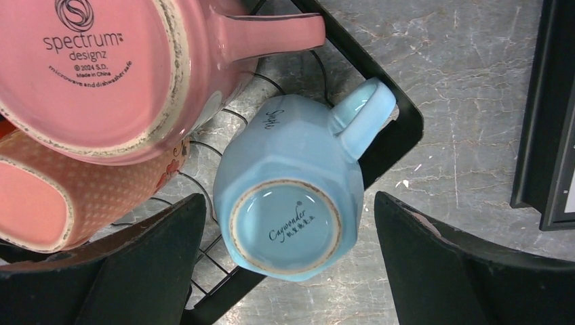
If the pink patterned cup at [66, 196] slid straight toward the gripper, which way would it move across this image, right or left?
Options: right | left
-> right
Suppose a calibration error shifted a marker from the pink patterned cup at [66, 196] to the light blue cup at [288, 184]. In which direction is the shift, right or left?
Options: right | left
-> right
